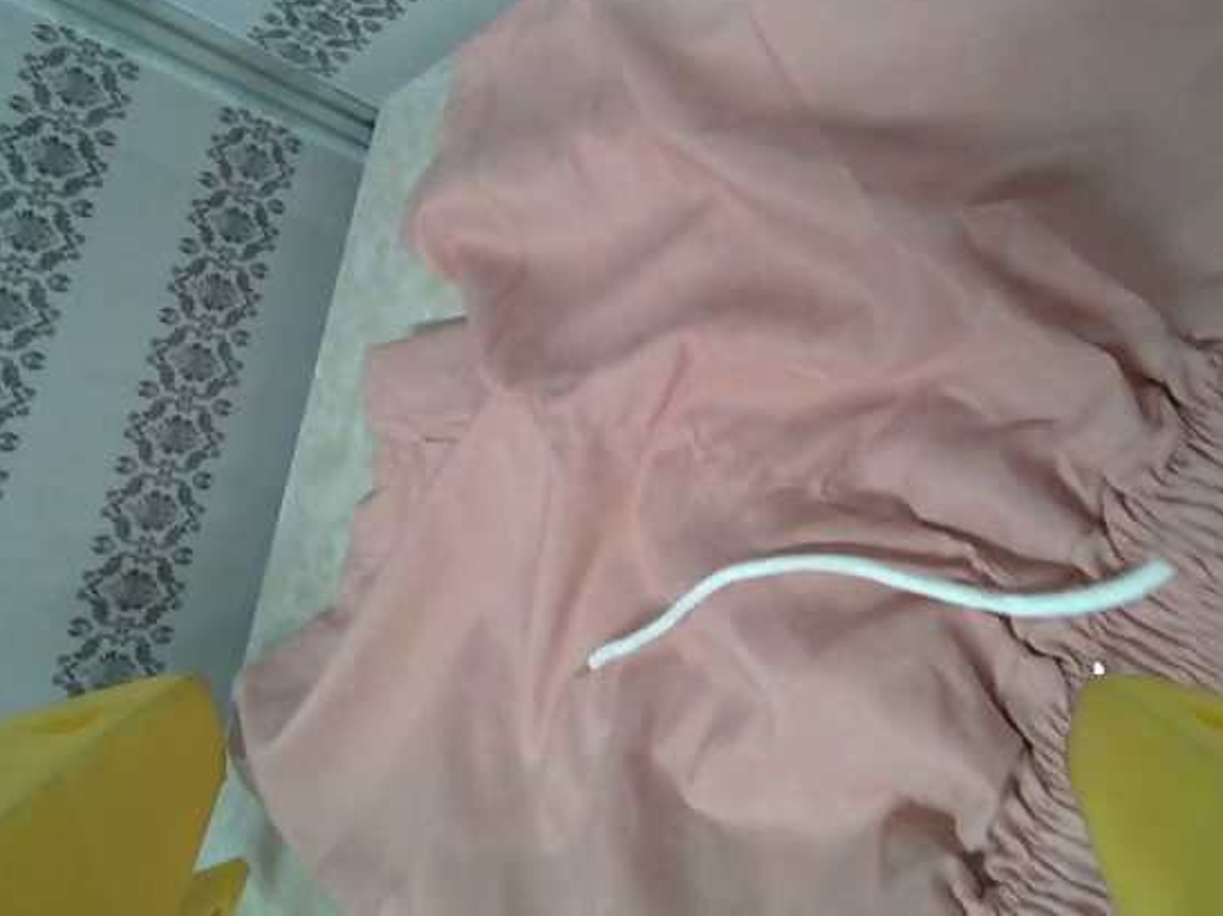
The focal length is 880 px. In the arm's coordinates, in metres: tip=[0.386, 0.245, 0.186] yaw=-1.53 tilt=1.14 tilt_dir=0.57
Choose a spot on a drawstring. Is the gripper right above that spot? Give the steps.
Drawstring: at (1141, 581)
Going straight down, the gripper lands at: (1209, 764)
Gap right in the picture ≈ -0.002 m
Gap up in the picture ≈ 0.041 m
Picture right, in the arm's axes = (cos(yaw), sin(yaw)) = (cos(-1.53), sin(-1.53)) = (0.041, -0.999)
Picture up, in the arm's axes = (-sin(yaw), cos(yaw)) = (0.999, 0.041)
Move = gap right × picture right + gap up × picture up = -0.002 × (0.041, -0.999) + 0.041 × (0.999, 0.041) = (0.041, 0.004) m
Goal = tip + move = (0.386, 0.245) + (0.041, 0.004) = (0.427, 0.249) m
Length of the move = √(0.041² + 0.004²) = 0.041 m
Lined up (within 0.02 m)? 0.041 ≥ 0.02, so no
